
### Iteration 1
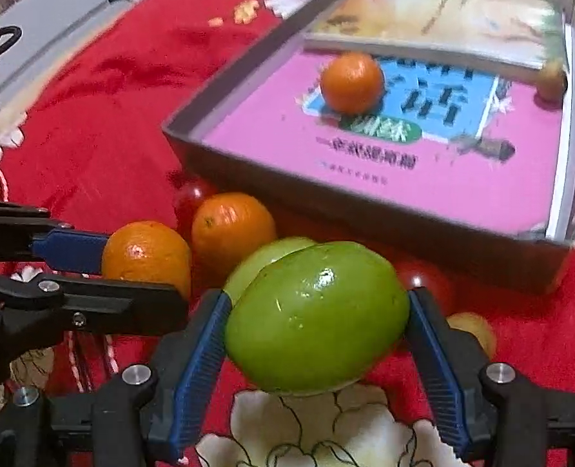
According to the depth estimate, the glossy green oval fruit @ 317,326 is 0.099 meters from the camera.

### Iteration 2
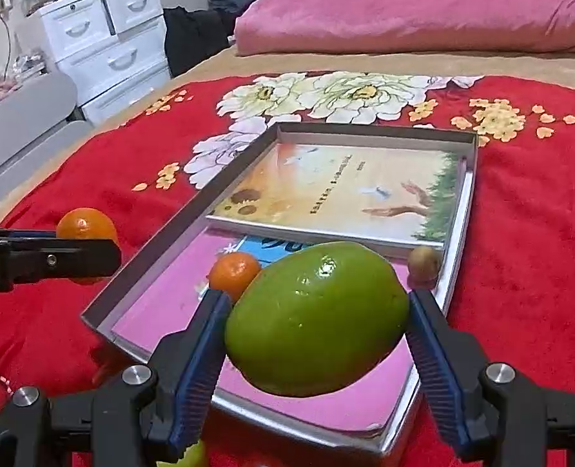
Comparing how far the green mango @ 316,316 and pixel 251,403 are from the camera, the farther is pixel 251,403.

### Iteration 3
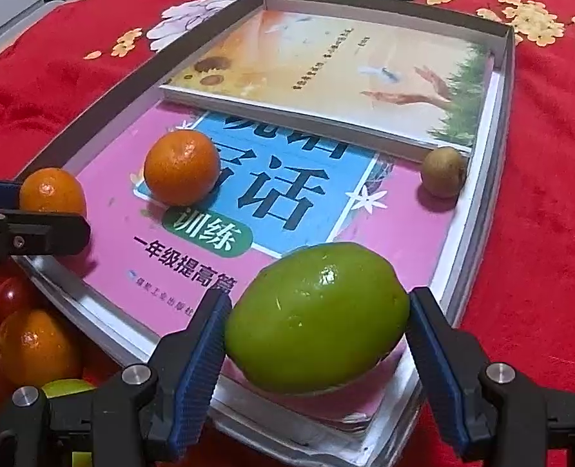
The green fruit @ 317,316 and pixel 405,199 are 0.105 meters apart.
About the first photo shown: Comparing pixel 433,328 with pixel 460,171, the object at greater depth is pixel 460,171.
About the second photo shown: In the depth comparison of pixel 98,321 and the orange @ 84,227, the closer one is the orange @ 84,227.

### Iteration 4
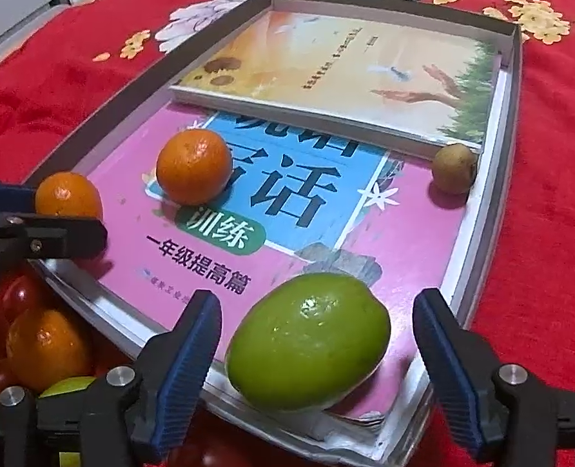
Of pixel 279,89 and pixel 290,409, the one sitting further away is pixel 279,89.
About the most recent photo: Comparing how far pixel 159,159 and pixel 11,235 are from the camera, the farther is pixel 159,159.
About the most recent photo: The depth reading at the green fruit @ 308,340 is 0.112 meters.
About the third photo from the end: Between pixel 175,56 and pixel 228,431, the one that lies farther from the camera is pixel 175,56.
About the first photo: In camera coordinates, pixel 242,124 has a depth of 0.257 meters.
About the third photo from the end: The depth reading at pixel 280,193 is 0.361 meters.
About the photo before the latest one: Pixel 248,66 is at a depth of 0.258 meters.
